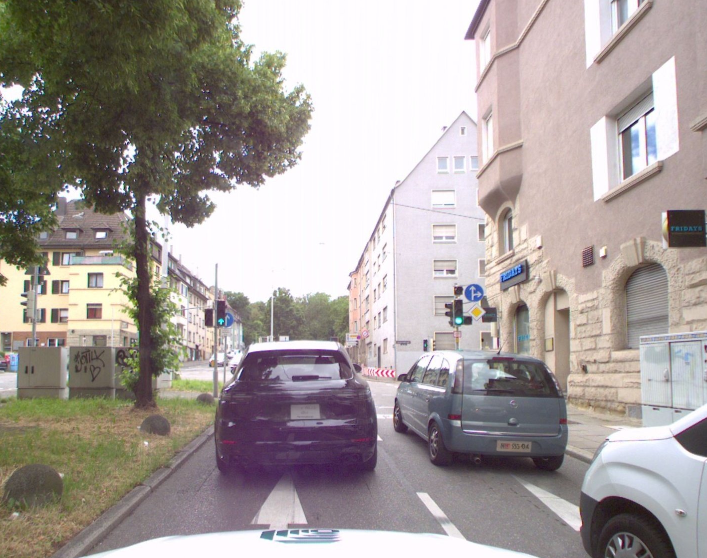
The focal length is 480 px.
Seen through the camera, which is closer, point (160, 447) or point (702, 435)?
point (702, 435)

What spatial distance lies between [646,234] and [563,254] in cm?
310

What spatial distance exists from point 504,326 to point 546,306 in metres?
2.42

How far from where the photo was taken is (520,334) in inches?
662

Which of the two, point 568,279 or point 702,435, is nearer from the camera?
point 702,435

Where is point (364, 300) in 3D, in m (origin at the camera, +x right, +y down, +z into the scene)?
(1.01, 2.56, 54.91)

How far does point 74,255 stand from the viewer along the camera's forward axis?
48734mm

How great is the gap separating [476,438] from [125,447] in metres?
4.63

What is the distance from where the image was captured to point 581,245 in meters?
12.9

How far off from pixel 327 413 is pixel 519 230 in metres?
12.8

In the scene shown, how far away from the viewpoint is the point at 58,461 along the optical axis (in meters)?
5.06

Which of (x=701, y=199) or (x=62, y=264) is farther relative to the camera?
(x=62, y=264)

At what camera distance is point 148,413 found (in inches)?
356

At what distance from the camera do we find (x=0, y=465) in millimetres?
4566

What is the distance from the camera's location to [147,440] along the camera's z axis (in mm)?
6701

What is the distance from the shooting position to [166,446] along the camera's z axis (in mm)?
6466

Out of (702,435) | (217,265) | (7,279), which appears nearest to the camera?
(702,435)

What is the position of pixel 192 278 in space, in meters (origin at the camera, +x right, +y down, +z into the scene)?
(-26.02, -0.03, 75.78)

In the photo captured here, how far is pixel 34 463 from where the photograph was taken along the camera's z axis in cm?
472

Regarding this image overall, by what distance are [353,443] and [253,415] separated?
114cm

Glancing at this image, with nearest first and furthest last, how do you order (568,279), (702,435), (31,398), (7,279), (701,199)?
(702,435) → (7,279) → (701,199) → (31,398) → (568,279)

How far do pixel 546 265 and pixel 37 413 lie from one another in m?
13.2

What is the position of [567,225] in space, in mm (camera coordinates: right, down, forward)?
(5408, -1269, 13610)
